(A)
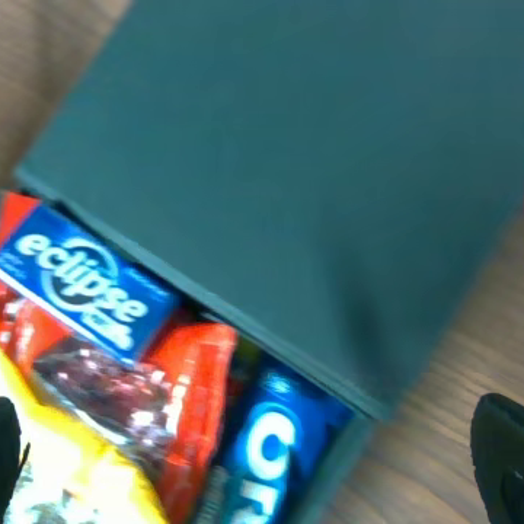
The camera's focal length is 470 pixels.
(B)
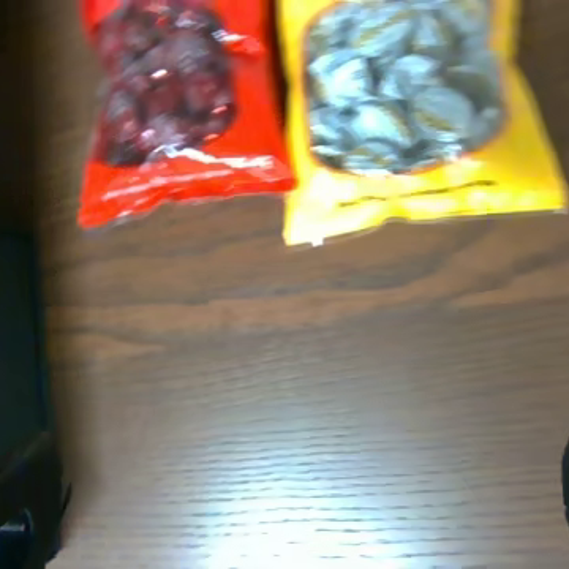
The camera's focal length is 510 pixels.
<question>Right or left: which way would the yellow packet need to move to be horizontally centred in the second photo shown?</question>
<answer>left</answer>
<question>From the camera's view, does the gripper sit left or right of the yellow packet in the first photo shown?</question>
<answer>right</answer>
